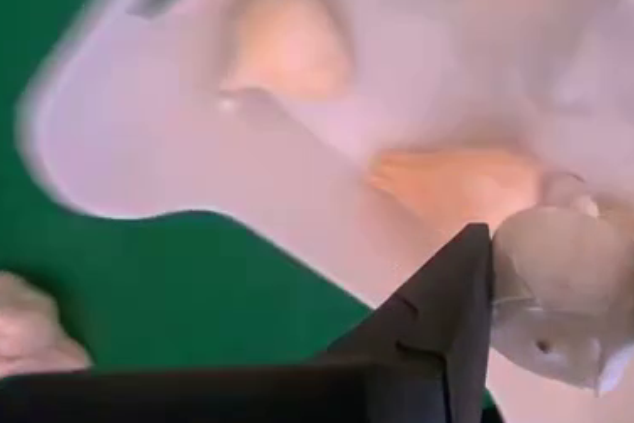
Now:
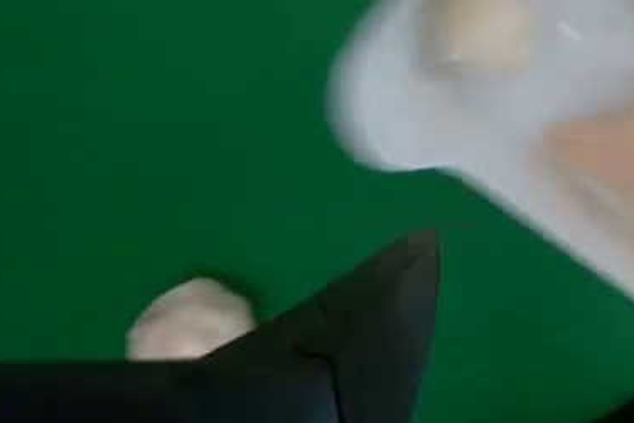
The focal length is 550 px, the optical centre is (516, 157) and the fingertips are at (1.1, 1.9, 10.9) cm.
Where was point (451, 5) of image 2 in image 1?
[247, 16]
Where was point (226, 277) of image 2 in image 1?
[31, 272]
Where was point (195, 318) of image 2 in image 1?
out of view
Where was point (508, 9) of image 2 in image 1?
[309, 31]
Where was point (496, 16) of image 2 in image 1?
[294, 38]
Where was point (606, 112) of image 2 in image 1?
[428, 144]
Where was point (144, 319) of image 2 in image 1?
out of view
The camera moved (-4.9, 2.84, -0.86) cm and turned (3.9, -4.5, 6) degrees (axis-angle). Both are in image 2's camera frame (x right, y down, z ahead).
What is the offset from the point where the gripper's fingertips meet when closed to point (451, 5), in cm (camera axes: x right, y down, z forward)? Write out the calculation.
In image 1: (247, 16)
Lens distortion: small
Corrected for the turn = (247, 16) rotated by (-3.9, 4.5, -6) degrees = (291, 85)
Shift in x = 291 - 451 = -160 px
Pixels from centre = 291 - 516 = -225 px
Depth = (focal length * move right - pixels from centre * move ahead) / shift = (550 * (-4.9) - (-225) * (-0.86)) / (-160) = (-2695 - 193.5) / (-160) = -2888.5 / (-160) = 18.1 cm
Right of the camera = (x - centre x) * depth / focal length = (451 - 516) * 18.1 / 550 = -2.1 cm
Down from the camera = (y - centre y) * depth / focal length = (5 - 157) * 18.1 / 550 = -5.0 cm
From the fingertips = (right, down, depth) - fingertips = (-2.1, -5.0, 18.1) - (1.1, 1.9, 10.9) = (-3.2, -6.9, 7.2) cm
Is that point where the fingertips would close? no
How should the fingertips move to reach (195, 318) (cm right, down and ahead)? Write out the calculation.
In image 1: out of view, so can't triangulate
Depth by eye ~ 22.7 cm
Right of the camera ~ -13.4 cm
Down from the camera ~ 6.7 cm
From the fingertips = (right, down, depth) - fingertips = (-13.4, 6.7, 22.7) - (1.1, 1.9, 10.9) = (-14.5, 4.8, 11.8) cm
Is that point where the fingertips would close? no
